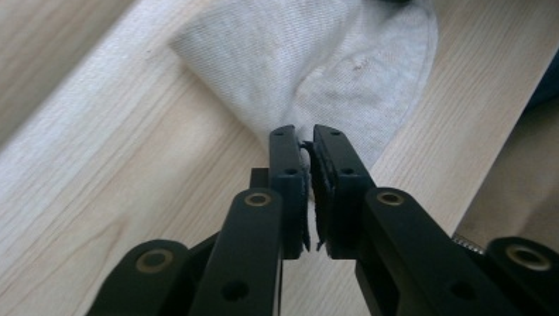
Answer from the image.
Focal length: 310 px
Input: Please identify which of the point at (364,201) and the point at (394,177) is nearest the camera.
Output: point at (364,201)
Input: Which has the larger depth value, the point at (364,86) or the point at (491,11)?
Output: point at (491,11)
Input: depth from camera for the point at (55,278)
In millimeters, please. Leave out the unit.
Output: 104
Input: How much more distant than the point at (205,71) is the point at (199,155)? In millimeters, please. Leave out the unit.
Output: 26
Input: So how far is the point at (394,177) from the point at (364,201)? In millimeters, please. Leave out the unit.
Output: 78
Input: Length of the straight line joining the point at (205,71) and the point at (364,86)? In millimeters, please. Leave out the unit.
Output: 53
